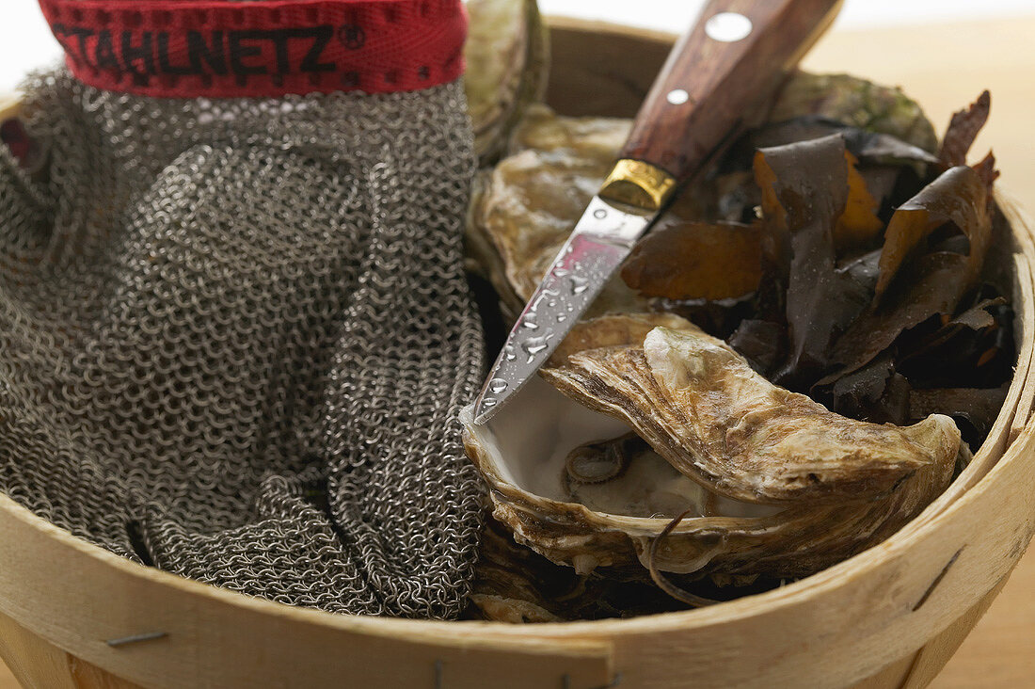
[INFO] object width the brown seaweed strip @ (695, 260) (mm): 18
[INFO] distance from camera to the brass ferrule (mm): 351
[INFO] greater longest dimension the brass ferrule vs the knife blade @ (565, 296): knife blade
